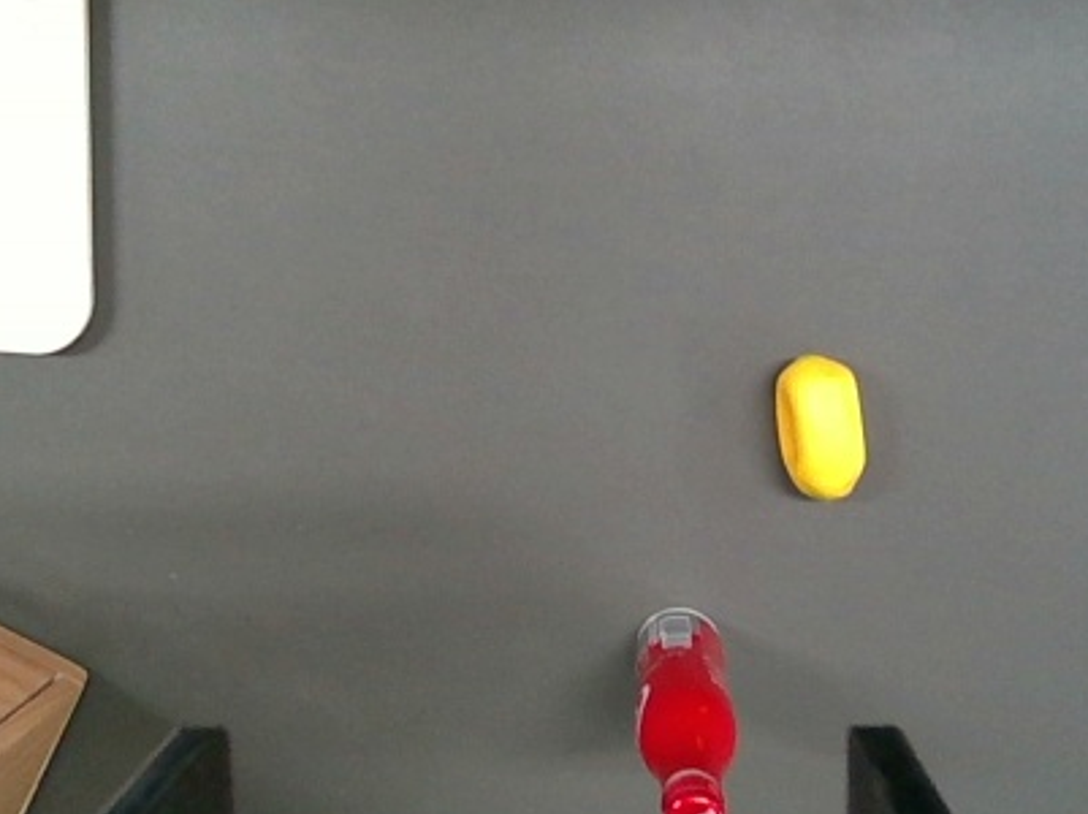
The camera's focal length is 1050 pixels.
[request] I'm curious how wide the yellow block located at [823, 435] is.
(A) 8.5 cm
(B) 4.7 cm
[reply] (B)
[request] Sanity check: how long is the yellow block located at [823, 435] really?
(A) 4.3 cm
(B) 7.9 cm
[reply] (B)
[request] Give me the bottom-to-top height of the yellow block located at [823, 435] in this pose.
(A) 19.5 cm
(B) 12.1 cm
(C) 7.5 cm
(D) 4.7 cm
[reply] (D)
